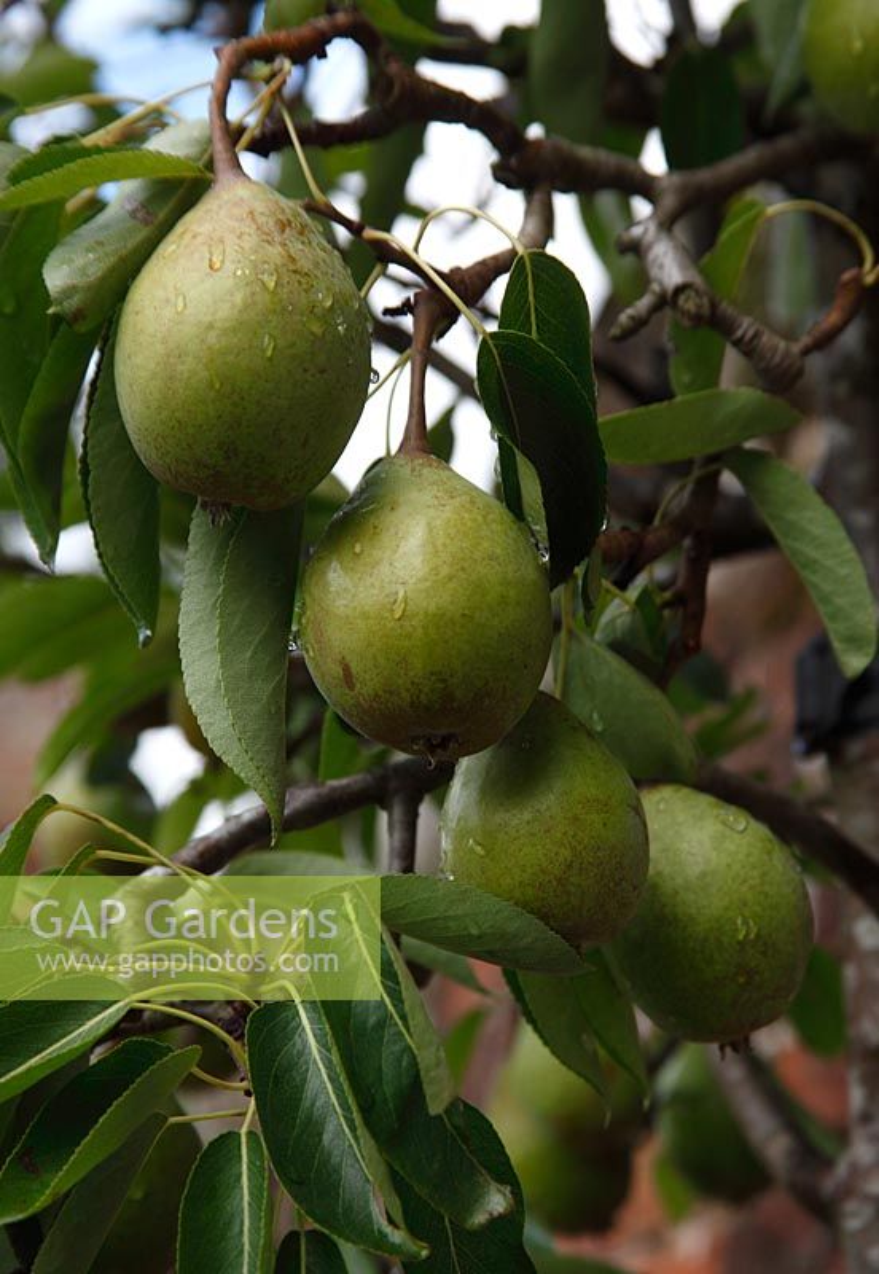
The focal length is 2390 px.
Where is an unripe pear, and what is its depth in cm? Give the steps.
Pixel: (242, 352)
Opposite edges: (236, 502), (249, 180)
Span in pixels = sqrt((249 - 236)**2 + (502 - 180)**2) = 322 px
Real span ~ 7.4 cm
Distance = focal length * real span / span in pixels = 2390 * 7.4 / 322 = 54.9 cm
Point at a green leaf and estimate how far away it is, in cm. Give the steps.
Pixel: (241, 639)
Opposite edges: (238, 511), (276, 833)
Span in pixels = sqrt((276 - 238)**2 + (833 - 511)**2) = 324 px
Real span ~ 8.0 cm
Distance = focal length * real span / span in pixels = 2390 * 8.0 / 324 = 59.0 cm
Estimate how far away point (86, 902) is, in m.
0.66
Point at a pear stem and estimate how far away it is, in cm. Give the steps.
Pixel: (266, 51)
Opposite edges: (210, 129), (349, 10)
Span in pixels = sqrt((349 - 210)**2 + (129 - 10)**2) = 183 px
Real span ~ 4.8 cm
Distance = focal length * real span / span in pixels = 2390 * 4.8 / 183 = 62.7 cm
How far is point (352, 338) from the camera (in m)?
0.56
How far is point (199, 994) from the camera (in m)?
0.62
